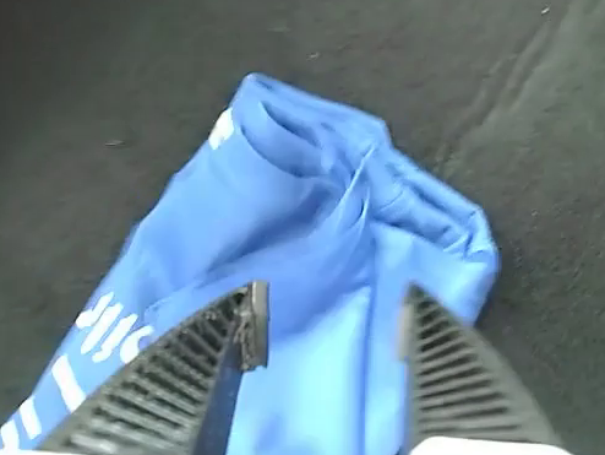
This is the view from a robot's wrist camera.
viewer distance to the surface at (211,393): 9.5 cm
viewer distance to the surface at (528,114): 20.1 cm
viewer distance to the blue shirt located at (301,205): 19.8 cm
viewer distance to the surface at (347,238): 19.7 cm
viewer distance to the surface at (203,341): 10.8 cm
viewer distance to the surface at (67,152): 22.7 cm
